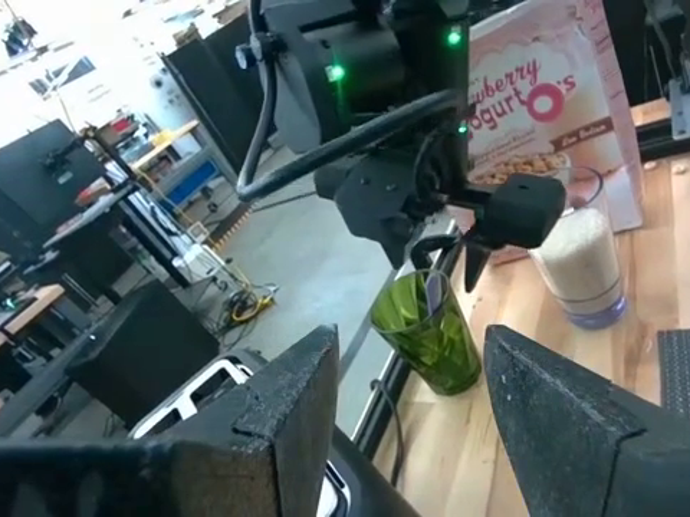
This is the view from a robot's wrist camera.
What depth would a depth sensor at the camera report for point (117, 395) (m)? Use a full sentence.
The camera is separated from point (117, 395) by 2.28 metres.
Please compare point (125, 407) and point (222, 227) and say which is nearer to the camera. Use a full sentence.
Between point (125, 407) and point (222, 227), the one more in the foreground is point (125, 407).
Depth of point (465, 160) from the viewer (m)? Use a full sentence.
Relative to the camera, point (465, 160) sits at a depth of 0.31 metres.
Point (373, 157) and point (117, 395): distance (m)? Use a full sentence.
From point (373, 157) to point (117, 395) it is 2.40 metres.
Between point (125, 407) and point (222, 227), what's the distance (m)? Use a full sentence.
A straight line from point (125, 407) to point (222, 227) would be 2.66 metres long.
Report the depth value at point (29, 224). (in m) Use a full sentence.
The camera sees point (29, 224) at a depth of 2.78 metres.
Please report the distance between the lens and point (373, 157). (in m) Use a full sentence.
The picture puts point (373, 157) at a depth of 0.29 metres.
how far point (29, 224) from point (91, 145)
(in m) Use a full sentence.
Between point (29, 224) and point (91, 145), the distance is 0.68 metres.
